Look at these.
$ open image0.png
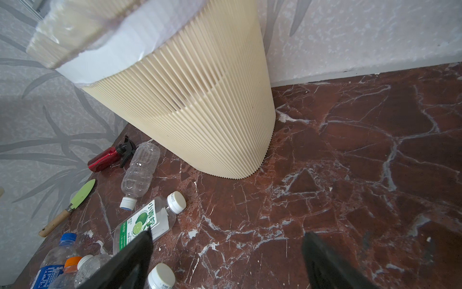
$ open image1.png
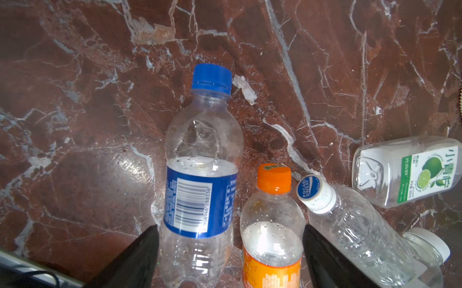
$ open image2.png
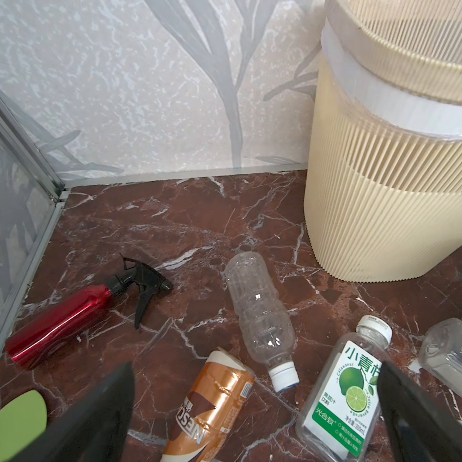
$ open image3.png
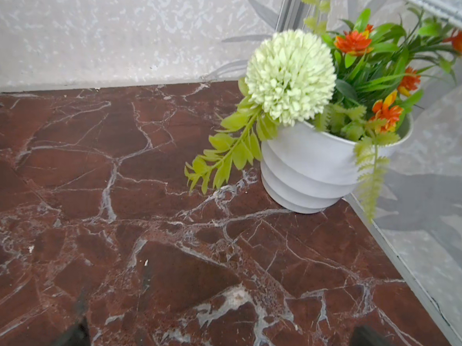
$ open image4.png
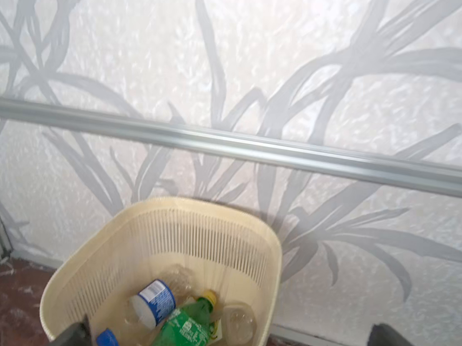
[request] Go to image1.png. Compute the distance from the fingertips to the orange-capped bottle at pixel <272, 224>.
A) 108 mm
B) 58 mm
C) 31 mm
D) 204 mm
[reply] B
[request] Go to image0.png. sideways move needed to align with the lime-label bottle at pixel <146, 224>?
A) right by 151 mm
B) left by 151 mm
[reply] B
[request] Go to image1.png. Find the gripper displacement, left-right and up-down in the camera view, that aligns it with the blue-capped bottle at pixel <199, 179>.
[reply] Left by 19 mm; up by 19 mm
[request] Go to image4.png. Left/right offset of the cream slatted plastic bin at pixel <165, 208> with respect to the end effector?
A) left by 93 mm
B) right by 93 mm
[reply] A
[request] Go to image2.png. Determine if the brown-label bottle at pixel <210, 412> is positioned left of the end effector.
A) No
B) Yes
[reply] B
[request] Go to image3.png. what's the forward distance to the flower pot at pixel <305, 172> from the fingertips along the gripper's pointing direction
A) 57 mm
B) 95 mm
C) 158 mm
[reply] C
